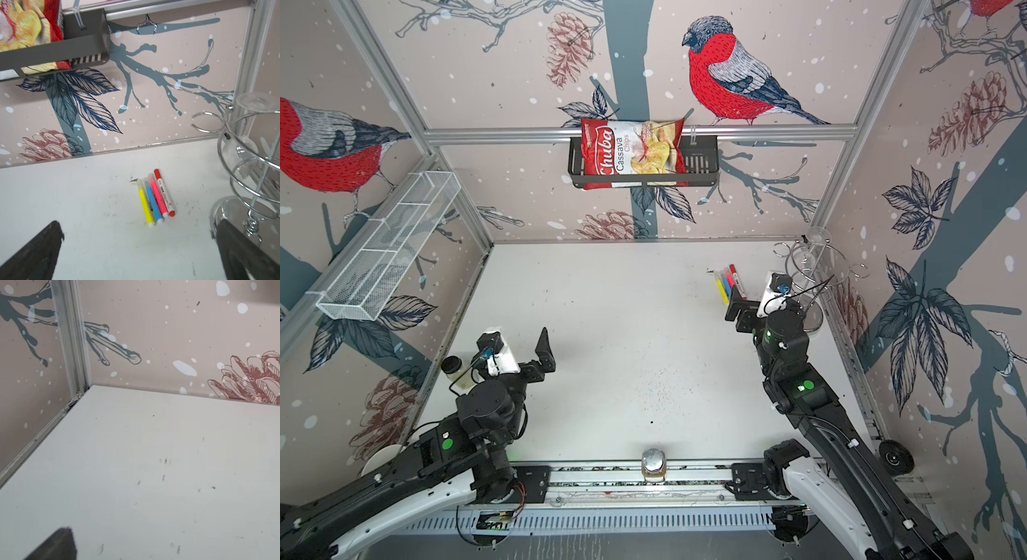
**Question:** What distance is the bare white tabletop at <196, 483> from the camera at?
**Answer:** Around 45.7 cm.

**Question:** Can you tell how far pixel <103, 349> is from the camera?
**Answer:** Around 71.3 cm.

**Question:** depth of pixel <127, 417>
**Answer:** Around 61.0 cm.

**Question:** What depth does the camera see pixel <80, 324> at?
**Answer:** Around 68.7 cm.

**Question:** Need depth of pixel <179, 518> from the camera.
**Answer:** Around 41.1 cm.

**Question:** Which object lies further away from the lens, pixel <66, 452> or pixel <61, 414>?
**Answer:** Pixel <61, 414>.

